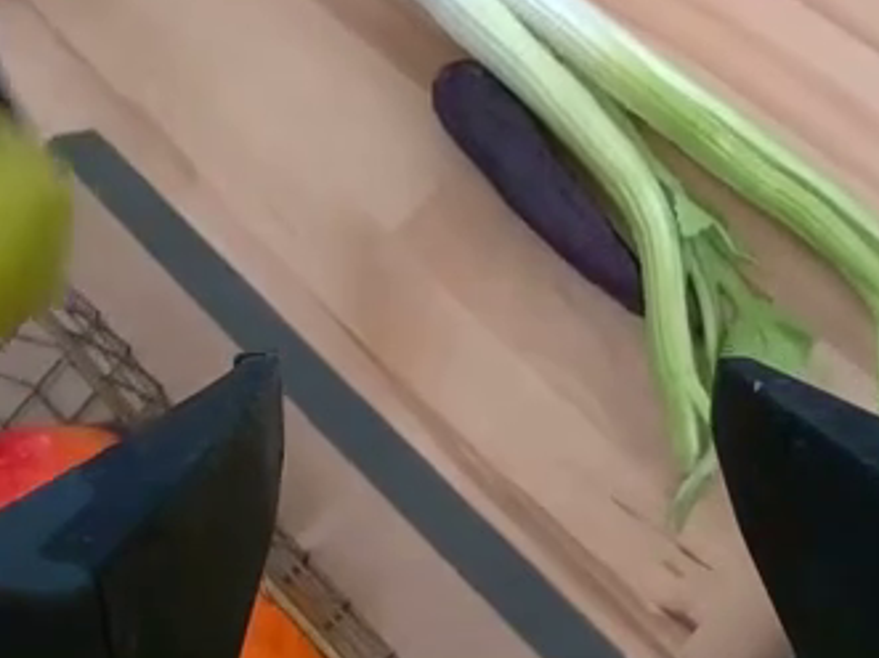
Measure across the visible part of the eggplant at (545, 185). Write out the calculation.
Real size: about 3.4 cm
Endpoints: (515, 213), (572, 161)
Apparent size = sqrt((572 - 515)^2 + (213 - 161)^2) = 77 px
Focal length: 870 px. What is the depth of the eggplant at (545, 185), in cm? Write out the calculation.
Distance from the camera = focal length * real size / apparent size = 870 * 3.4 / 77 = 38.4 cm
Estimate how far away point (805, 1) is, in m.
0.396
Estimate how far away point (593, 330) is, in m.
0.387
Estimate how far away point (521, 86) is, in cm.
39.1
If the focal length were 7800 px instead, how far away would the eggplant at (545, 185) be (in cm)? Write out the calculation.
Distance from the camera = focal length * real size / apparent size = 7800 * 3.4 / 77 = 344.4 cm
